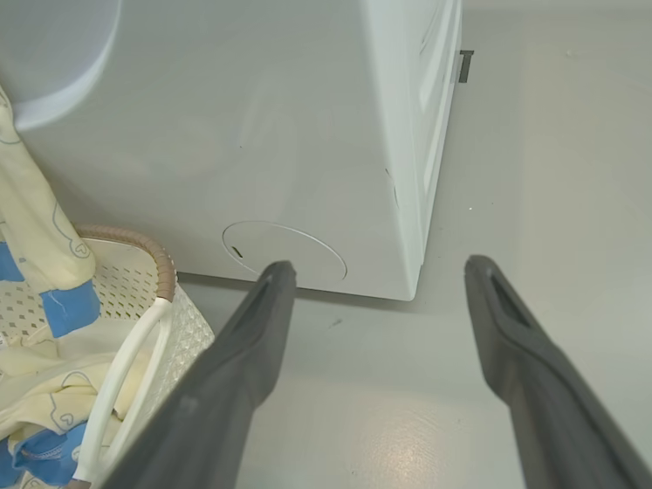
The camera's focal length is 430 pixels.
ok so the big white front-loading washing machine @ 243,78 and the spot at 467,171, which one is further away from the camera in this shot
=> The spot at 467,171.
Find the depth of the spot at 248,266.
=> Approx. 421 millimeters.
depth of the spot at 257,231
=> Approx. 353 millimeters.
